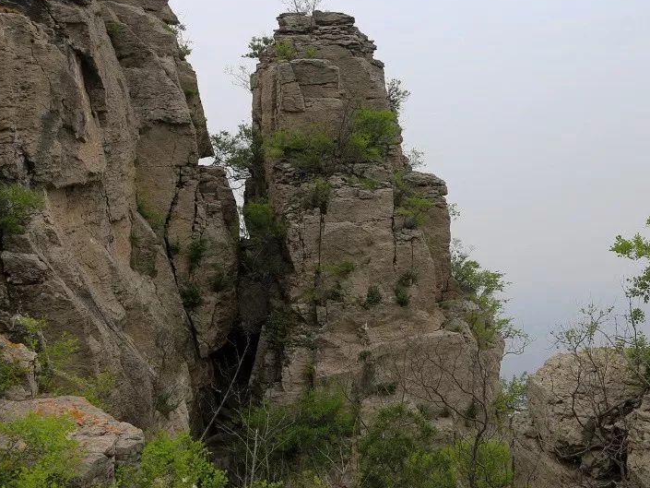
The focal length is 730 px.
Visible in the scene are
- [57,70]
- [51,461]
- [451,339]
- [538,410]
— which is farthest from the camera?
[451,339]

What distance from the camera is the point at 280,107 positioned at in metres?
28.2

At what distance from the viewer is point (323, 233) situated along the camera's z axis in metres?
26.1

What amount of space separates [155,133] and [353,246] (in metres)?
7.88

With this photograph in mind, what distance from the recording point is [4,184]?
1684 centimetres

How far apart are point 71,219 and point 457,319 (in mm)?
13837

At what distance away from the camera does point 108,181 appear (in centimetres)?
2140

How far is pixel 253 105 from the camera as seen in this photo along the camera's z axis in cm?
3077

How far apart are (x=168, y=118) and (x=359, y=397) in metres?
11.4

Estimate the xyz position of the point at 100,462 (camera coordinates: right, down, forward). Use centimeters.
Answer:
(-299, 291, 1014)

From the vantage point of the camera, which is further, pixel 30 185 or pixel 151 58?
pixel 151 58

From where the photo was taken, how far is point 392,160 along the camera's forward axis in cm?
2872

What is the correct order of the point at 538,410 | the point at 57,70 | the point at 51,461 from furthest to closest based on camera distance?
the point at 57,70
the point at 538,410
the point at 51,461

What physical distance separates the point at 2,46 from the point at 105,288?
6.35 metres

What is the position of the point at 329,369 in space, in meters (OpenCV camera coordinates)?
(0.18, 4.21, 24.76)

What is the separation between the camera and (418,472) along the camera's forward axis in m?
18.1

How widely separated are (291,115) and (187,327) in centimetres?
898

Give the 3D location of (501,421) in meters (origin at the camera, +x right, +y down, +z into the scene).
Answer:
(5.14, 5.15, 21.11)

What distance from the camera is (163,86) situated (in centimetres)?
2528

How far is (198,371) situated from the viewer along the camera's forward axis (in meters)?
25.9

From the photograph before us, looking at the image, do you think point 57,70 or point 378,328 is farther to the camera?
point 378,328

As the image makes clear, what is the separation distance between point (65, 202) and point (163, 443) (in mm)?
9508

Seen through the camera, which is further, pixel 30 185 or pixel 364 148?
pixel 364 148
